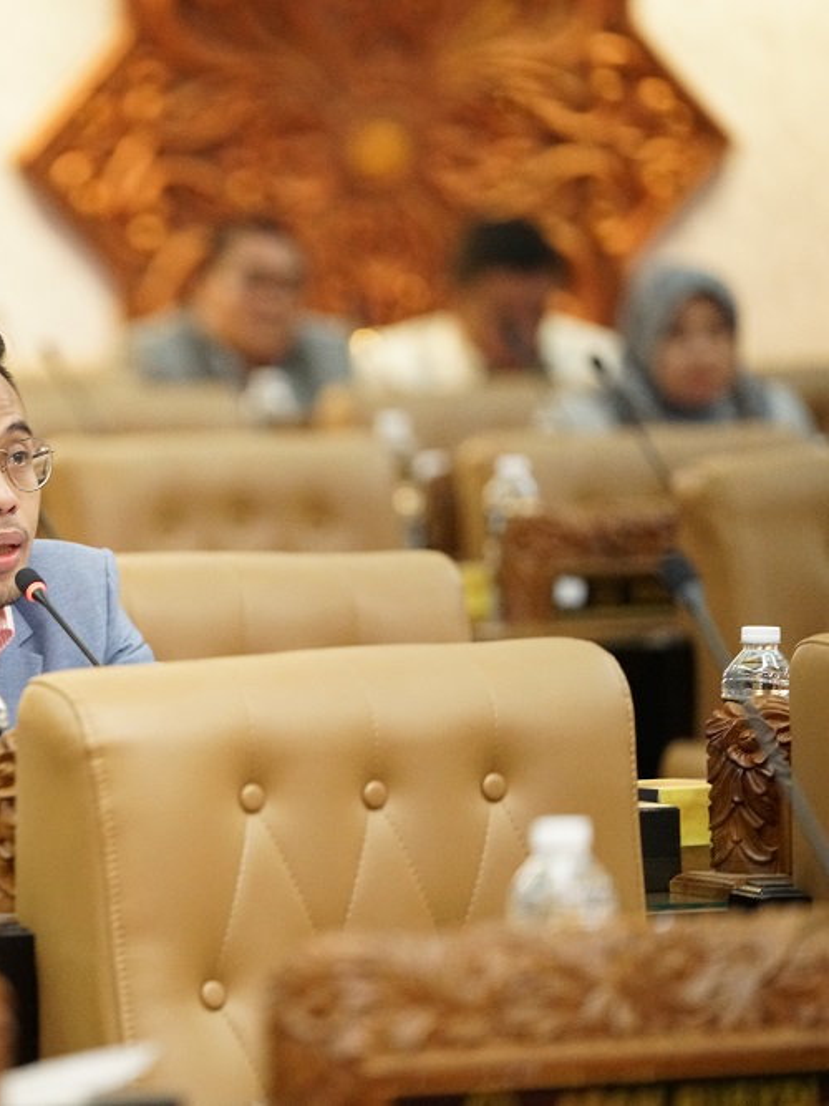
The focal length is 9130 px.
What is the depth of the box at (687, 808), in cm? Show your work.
Edge pixels: (638, 800), (709, 800)
Physical span ≈ 6.5 cm
Span in the image = 709 − 638 = 71 px
Distance = focal length × physical span / span in the image = 9130 × 6.5 / 71 = 835.8 cm
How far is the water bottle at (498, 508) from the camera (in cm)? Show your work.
Edge pixels: (496, 459), (502, 611)
Physical span ≈ 19.4 cm
Span in the image = √((502 − 496)² + (611 − 459)²) = 152 px
Distance = focal length × physical span / span in the image = 9130 × 19.4 / 152 = 1165.3 cm
